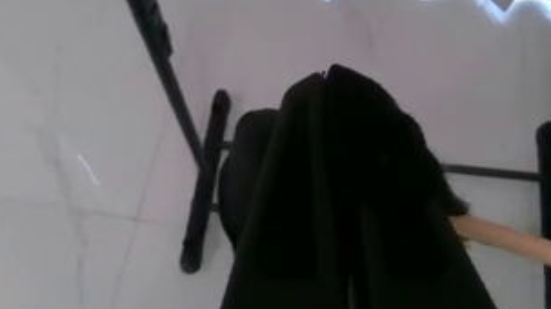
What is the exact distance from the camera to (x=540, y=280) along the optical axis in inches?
45.70

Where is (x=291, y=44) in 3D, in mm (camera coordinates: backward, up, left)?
(-1403, 265, -40)

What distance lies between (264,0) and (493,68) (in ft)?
1.884

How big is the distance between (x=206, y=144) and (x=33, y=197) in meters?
0.382

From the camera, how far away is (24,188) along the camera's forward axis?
1.270 metres

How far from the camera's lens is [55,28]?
1.426 m

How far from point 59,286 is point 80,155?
0.282 meters

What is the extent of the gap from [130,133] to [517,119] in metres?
0.865

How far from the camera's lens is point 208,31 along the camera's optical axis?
142.1 cm

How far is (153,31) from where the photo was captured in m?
0.774

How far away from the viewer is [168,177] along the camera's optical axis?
1.273m

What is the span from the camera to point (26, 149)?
130.6 centimetres

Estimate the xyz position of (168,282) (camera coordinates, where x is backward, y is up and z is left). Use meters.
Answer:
(-1.184, -0.251, 0.211)

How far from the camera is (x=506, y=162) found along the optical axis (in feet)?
4.172

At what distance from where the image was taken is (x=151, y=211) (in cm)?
124.6

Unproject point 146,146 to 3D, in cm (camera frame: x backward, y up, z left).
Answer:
(-130.4, 1.9, 28.3)

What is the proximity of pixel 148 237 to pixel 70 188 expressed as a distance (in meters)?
0.209

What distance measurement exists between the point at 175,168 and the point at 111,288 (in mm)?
274
